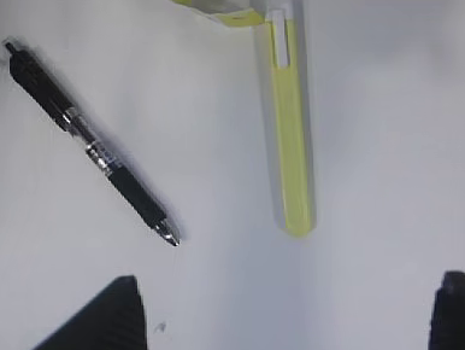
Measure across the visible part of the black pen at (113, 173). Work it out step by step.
Actual size ≈ 14.6 cm
Edge pixels: (6, 47), (174, 245)
Size in pixels = sqrt((174 - 6)^2 + (245 - 47)^2) = 260 px
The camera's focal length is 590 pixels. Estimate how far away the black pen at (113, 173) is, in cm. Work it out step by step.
Depth = focal length * actual size / size in pixels = 590 * 14.6 / 260 = 33.1 cm
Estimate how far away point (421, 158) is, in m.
0.317
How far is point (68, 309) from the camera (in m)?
0.355
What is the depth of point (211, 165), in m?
0.333
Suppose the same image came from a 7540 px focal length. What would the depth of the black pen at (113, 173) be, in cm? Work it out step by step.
Depth = focal length * actual size / size in pixels = 7540 * 14.6 / 260 = 423.4 cm
